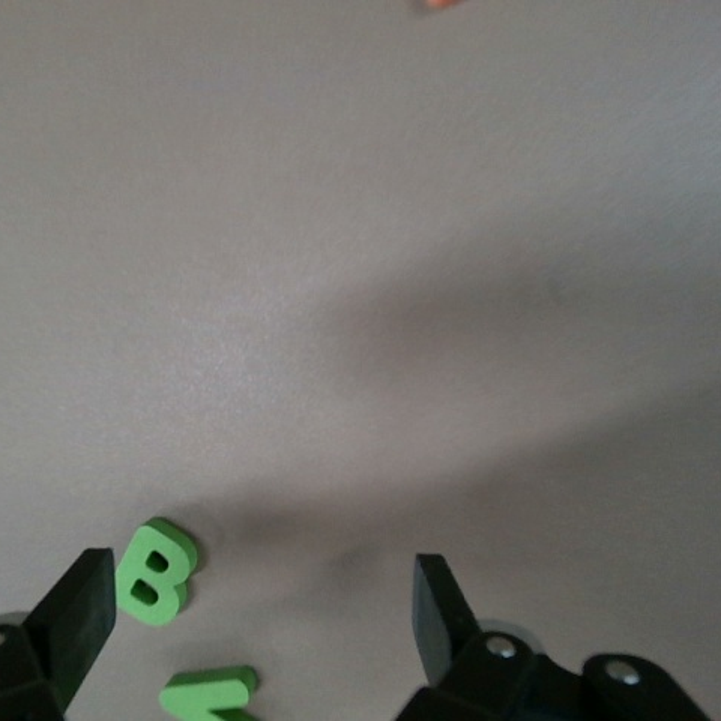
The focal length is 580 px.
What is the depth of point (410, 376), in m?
0.181
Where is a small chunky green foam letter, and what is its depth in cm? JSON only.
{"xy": [161, 559], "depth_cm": 20.0}
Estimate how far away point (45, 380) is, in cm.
20.5
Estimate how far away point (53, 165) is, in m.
0.199
